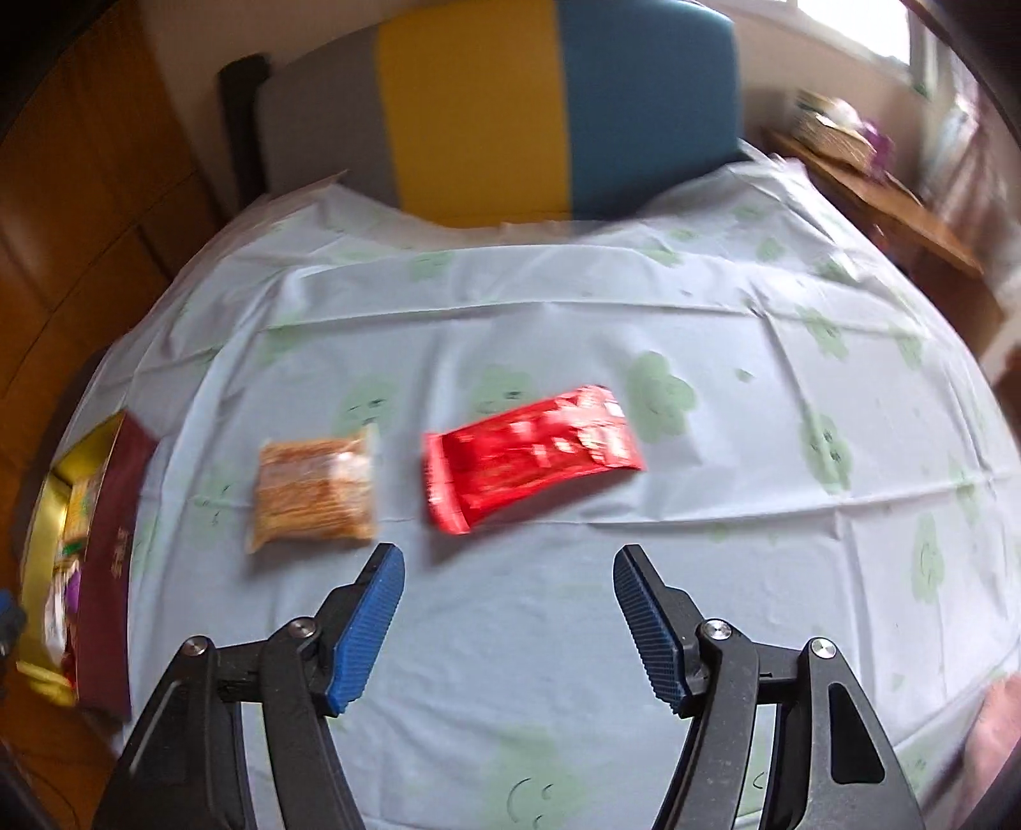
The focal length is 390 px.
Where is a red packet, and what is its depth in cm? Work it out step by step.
Pixel: (487, 465)
Opposite edges: (426, 490), (626, 423)
Apparent span = sqrt((626 - 426)^2 + (490 - 423)^2) = 211 px
Physical span ≈ 11.8 cm
Depth = focal length * physical span / apparent span = 390 * 11.8 / 211 = 21.8 cm
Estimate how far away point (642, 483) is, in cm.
20.2
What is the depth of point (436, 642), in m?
0.170
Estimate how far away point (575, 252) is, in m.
0.319
